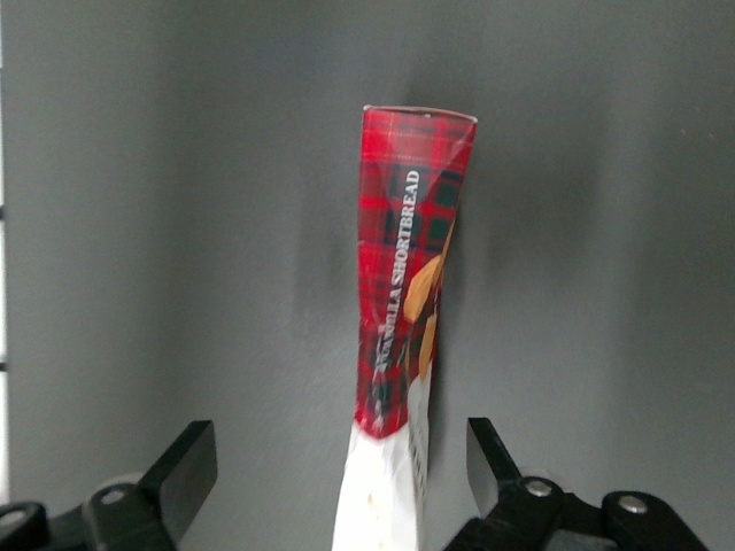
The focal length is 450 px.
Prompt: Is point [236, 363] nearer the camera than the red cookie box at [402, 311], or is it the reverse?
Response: red cookie box at [402, 311]

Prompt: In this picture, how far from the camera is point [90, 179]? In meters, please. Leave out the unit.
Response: 0.281

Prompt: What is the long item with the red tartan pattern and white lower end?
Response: A package of vanilla shortbread

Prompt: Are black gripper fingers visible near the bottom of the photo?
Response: Yes, they are.

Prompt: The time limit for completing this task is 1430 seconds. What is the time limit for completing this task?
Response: 1430 seconds

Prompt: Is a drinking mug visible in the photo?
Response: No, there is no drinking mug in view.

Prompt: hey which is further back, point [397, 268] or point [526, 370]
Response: point [526, 370]

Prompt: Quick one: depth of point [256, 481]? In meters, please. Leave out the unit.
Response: 0.300

